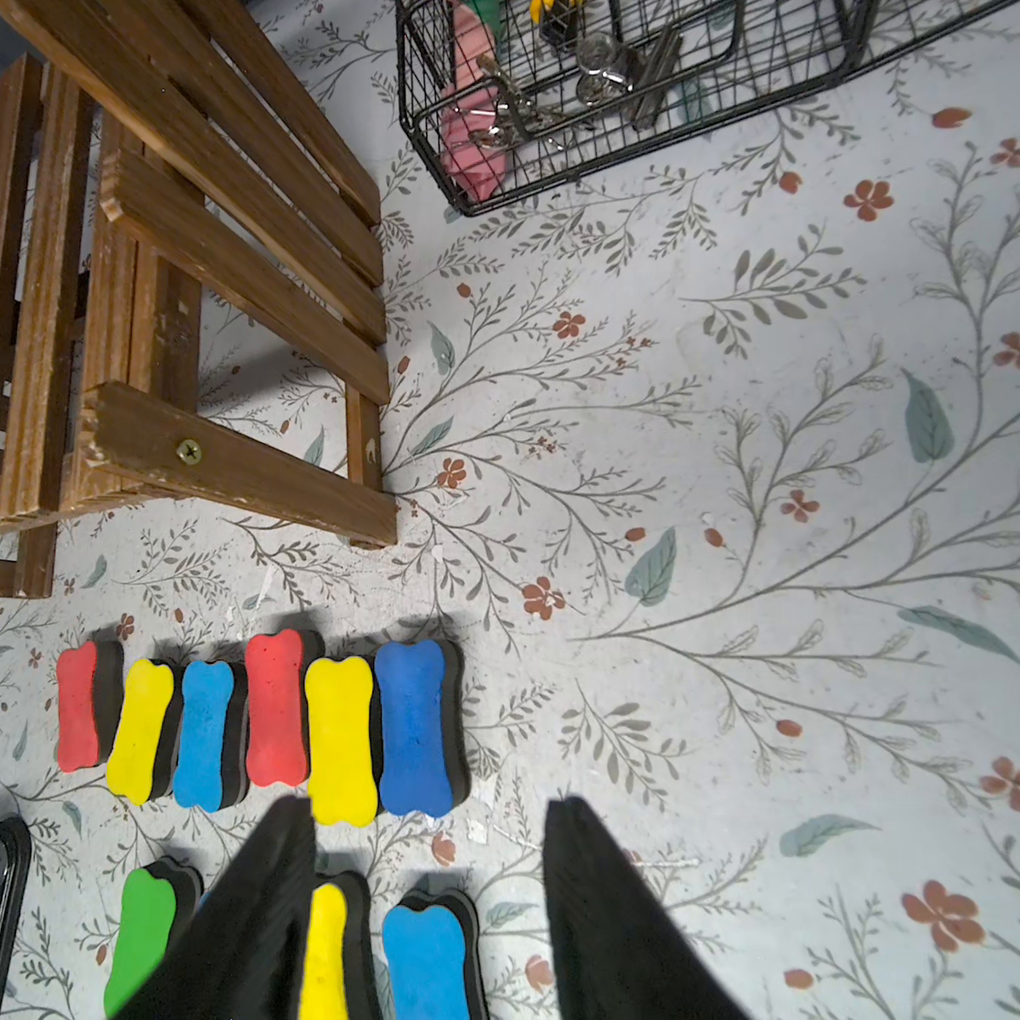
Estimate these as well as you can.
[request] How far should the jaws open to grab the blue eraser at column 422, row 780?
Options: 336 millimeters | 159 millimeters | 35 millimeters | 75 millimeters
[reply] 35 millimeters
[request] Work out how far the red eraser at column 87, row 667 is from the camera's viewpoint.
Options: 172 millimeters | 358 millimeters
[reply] 358 millimeters
